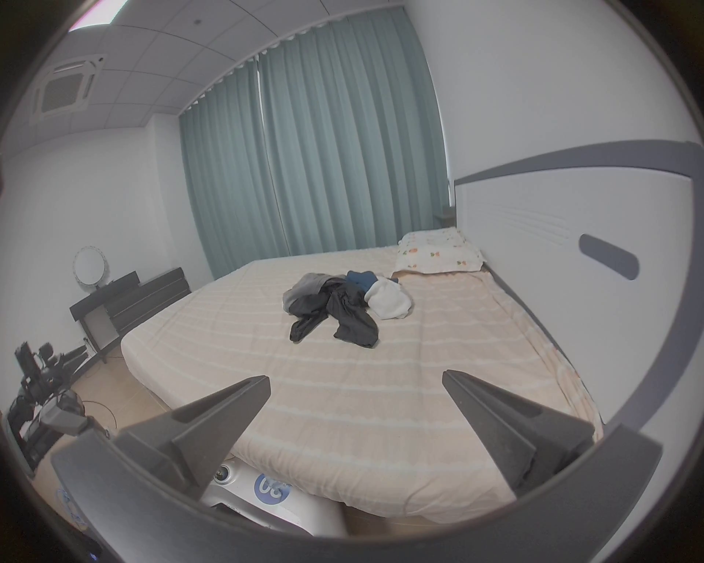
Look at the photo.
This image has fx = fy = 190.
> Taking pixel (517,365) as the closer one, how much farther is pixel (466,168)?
58.3 cm
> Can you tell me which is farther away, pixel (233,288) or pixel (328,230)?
pixel (328,230)
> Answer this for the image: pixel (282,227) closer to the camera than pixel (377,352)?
no
